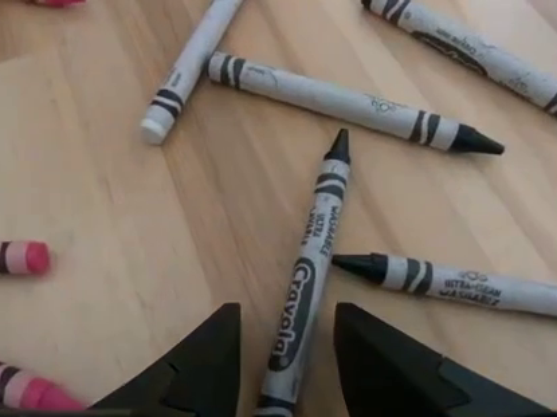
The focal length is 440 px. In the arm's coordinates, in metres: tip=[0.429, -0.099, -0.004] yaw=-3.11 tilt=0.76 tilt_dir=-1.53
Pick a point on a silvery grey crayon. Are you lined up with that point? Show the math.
Silvery grey crayon: pixel (290, 349)
Going straight down, the gripper lands at: (294, 317)
Error right in the picture ≈ -0.002 m
Error up in the picture ≈ -0.009 m
Picture right, in the arm's axes = (cos(yaw), sin(yaw)) = (cos(-3.11), sin(-3.11)) = (-1.000, -0.032)
Picture up, in the arm's axes = (-sin(yaw), cos(yaw)) = (0.032, -1.000)
Move = error right × picture right + error up × picture up = -0.002 × (-1.000, -0.032) + (-0.009) × (0.032, -1.000) = (0.002, 0.009) m
New position = tip + move = (0.429, -0.099) + (0.002, 0.009) = (0.431, -0.090) m
Distance to move = √(0.002² + 0.009²) = 0.009 m
Lined up (within 0.02 m)? 0.009 < 0.02, so yes
